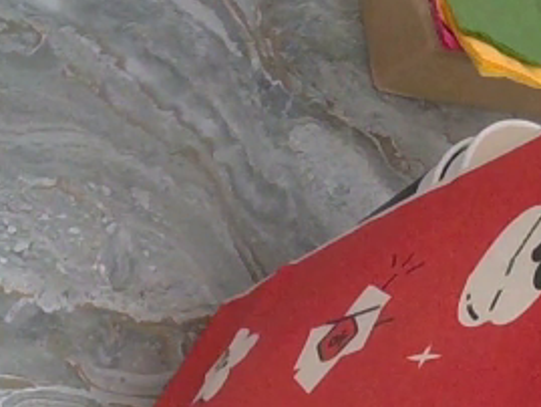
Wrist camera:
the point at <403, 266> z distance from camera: 0.211 m
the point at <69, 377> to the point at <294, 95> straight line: 0.189 m
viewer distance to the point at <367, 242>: 0.245 m
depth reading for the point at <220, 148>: 0.402 m
